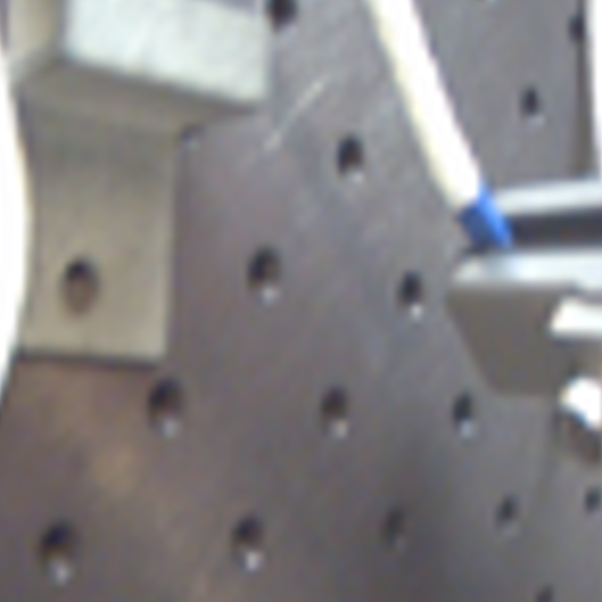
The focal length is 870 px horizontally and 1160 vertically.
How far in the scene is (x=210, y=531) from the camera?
0.143 meters

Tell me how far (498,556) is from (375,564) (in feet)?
0.123

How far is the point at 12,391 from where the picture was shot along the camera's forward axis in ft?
0.399

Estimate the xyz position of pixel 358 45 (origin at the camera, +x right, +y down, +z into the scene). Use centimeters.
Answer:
(1.1, -3.6, 15.9)

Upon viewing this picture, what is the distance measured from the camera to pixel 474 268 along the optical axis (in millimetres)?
131

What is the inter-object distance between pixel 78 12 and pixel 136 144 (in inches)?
1.31

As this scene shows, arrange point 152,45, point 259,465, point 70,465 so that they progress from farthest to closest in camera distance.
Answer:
point 259,465 > point 70,465 > point 152,45

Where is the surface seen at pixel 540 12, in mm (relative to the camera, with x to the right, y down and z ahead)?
(55, -50, 191)

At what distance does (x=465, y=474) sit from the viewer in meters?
0.180

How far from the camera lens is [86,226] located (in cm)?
12.5

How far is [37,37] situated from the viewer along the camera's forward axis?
0.117 m

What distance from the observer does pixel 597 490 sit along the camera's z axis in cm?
21.2

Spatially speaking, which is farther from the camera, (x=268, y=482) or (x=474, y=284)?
(x=268, y=482)

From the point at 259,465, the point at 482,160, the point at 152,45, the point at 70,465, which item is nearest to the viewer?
the point at 152,45

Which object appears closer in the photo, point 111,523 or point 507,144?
point 111,523

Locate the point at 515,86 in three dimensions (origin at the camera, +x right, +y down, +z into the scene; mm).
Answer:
(47, -36, 186)

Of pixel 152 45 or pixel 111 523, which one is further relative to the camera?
pixel 111 523

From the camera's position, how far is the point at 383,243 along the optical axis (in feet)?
0.537

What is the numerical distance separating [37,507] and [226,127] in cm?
5.5

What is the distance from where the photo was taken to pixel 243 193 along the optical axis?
0.145 meters

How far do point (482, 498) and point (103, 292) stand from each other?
9.5 centimetres

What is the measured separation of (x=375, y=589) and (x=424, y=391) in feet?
0.102

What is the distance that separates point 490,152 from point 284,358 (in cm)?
6.2
